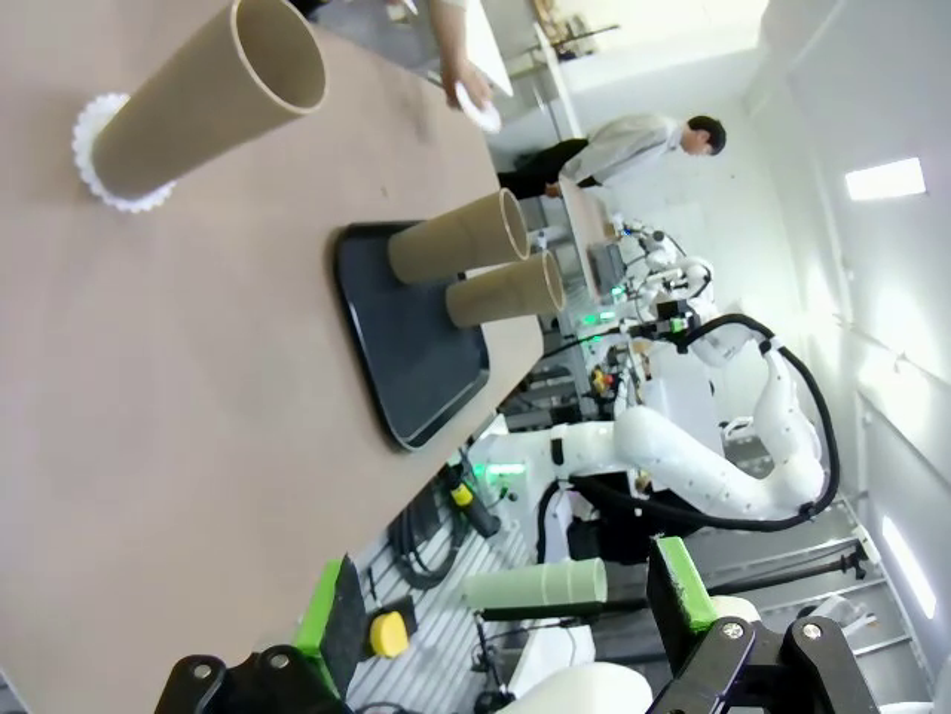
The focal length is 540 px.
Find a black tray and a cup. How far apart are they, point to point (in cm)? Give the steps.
Black tray: at (424, 365), depth ≈ 68.1 cm
Cup: at (483, 234), depth ≈ 59.3 cm
Difference in the image plane ≈ 16.3 cm
Depth difference = 68.1 − 59.3 = 8.8 cm
Distance = √(difference in the image plane² + depth difference²) = √(16.3² + 8.8²) = 18.5 cm
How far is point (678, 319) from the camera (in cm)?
105.4
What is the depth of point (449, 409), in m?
0.709
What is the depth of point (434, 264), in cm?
63.6
